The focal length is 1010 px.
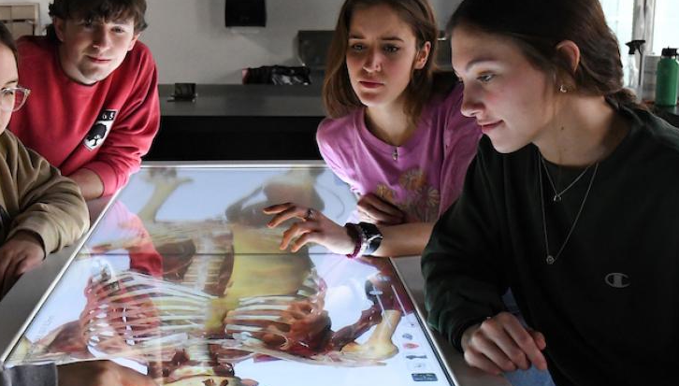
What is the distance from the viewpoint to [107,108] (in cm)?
243

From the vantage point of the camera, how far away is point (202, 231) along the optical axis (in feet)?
6.17

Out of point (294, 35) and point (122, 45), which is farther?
point (294, 35)

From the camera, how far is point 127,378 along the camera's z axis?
1014 mm

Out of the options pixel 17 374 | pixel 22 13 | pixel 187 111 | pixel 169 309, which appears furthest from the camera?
pixel 22 13

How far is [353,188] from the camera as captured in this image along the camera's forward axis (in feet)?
7.35

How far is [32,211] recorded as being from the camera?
1.72m

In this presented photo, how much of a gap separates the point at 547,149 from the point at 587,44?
155 millimetres

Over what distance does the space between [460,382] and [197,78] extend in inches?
245

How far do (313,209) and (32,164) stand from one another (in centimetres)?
56

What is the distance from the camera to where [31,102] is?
2.32 meters

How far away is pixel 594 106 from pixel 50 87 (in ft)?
4.49

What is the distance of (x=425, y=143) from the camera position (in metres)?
2.08

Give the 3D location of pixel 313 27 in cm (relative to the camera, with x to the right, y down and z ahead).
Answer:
(-19, -117, 724)

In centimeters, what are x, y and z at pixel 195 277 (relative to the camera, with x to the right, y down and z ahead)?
(-22, 13, 156)

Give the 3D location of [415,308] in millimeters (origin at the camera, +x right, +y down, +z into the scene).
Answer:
(106, 163, 1439)

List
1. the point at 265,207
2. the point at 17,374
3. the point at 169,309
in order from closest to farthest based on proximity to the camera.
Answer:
the point at 17,374 → the point at 169,309 → the point at 265,207

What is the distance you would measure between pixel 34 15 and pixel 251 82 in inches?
63.3

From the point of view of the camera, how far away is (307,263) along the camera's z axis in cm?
167

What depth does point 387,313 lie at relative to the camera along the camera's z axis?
1.41 meters

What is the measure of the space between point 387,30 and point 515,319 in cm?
91

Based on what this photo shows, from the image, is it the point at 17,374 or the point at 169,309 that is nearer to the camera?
the point at 17,374
